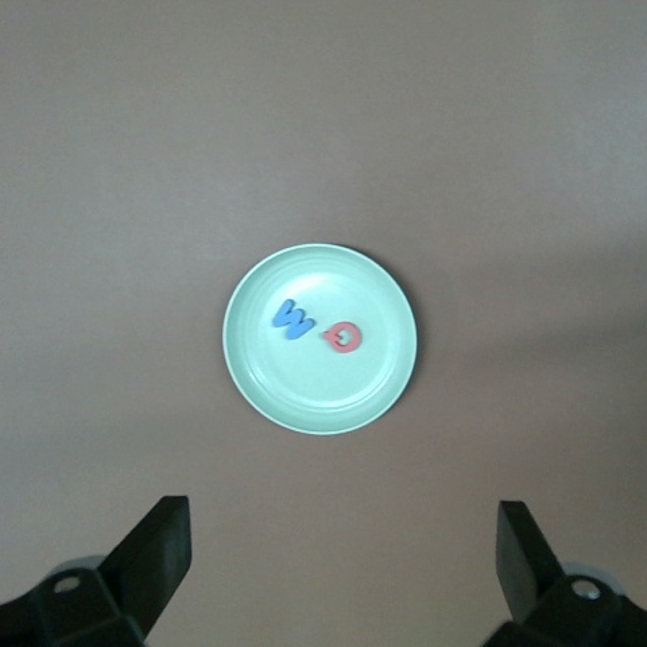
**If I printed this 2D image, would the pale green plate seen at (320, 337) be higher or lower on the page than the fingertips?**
higher

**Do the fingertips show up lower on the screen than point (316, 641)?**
no

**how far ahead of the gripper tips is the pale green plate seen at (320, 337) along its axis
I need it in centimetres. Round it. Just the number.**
40

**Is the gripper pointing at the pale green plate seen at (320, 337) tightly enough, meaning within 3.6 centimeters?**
no

